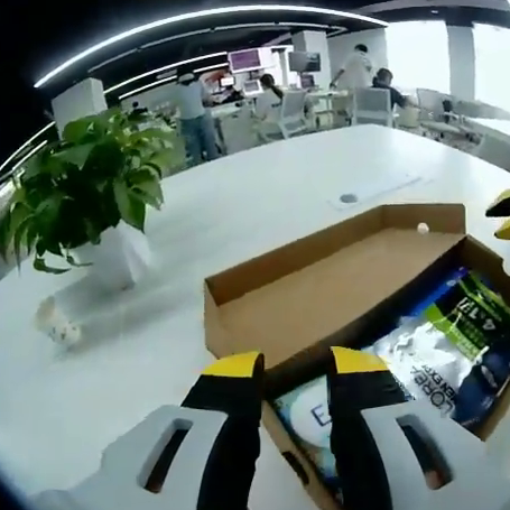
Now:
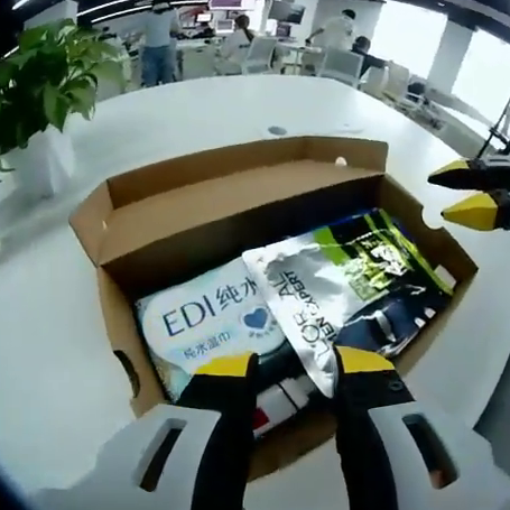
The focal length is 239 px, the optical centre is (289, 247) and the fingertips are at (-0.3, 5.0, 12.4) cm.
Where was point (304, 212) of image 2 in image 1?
[412, 292]
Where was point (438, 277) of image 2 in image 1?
out of view
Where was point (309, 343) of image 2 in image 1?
[438, 406]
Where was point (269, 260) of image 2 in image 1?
[395, 346]
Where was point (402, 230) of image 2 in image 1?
[489, 285]
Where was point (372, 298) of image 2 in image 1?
[477, 356]
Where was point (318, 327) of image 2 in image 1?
[443, 392]
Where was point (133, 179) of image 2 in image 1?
[235, 277]
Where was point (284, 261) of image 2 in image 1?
[407, 344]
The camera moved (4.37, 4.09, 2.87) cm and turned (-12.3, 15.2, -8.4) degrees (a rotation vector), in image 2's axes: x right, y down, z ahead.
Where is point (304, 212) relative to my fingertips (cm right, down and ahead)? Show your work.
Same point in image 1: (412, 292)
Lens distortion: too large to triangulate
Depth by eye ≈ 21.5 cm
Right of the camera = (x − centre x) × depth ÷ focal length = (304 − 289) × 21.5 ÷ 239 = 1.3 cm
Down from the camera = (y − centre y) × depth ÷ focal length = (212 − 247) × 21.5 ÷ 239 = -3.1 cm
From the fingertips = (right, down, depth) − fingertips = (1.3, -3.1, 21.5) − (-0.3, 5.0, 12.4) = (1.6, -8.1, 9.1) cm
Between the fingers? no
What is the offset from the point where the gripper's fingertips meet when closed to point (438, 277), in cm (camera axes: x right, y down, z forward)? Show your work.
Same point in image 1: out of view, so can't triangulate
Depth by eye ≈ 19.4 cm
Right of the camera ≈ 14.3 cm
Down from the camera ≈ 2.9 cm
From the fingertips = (right, down, depth) − fingertips = (14.3, 2.9, 19.4) − (-0.3, 5.0, 12.4) = (14.6, -2.1, 7.0) cm
Between the fingers? no
